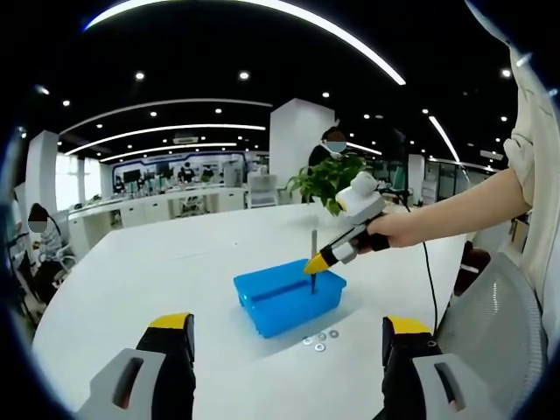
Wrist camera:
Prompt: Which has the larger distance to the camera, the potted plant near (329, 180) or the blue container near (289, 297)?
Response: potted plant

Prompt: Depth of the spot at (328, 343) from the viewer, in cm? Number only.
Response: 23.0

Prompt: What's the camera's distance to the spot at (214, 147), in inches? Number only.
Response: 180.2

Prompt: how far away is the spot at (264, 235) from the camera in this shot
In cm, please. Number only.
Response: 70.1

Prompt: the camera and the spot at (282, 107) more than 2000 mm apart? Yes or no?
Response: yes

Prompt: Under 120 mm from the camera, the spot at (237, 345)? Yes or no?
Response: no

